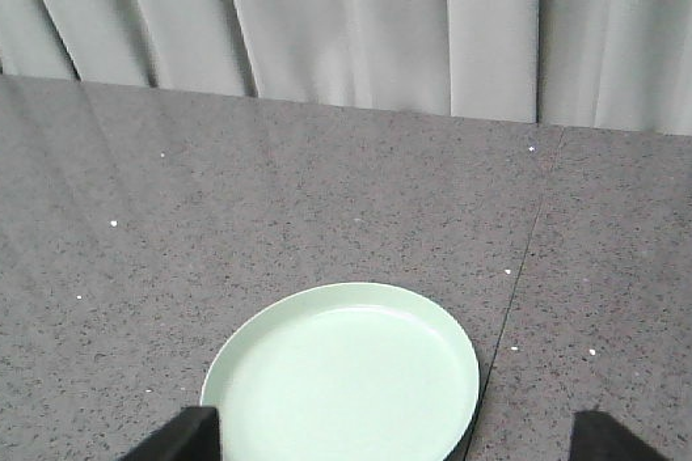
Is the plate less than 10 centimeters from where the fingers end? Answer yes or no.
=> No
